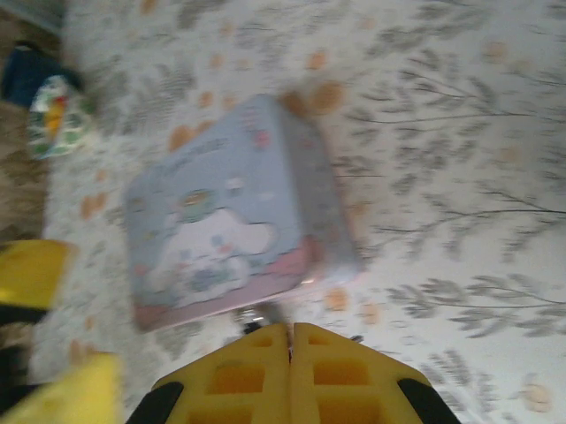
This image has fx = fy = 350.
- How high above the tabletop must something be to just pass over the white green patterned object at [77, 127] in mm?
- 54 mm
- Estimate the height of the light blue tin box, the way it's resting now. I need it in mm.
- 76 mm
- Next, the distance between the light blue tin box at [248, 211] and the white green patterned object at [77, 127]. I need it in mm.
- 395 mm
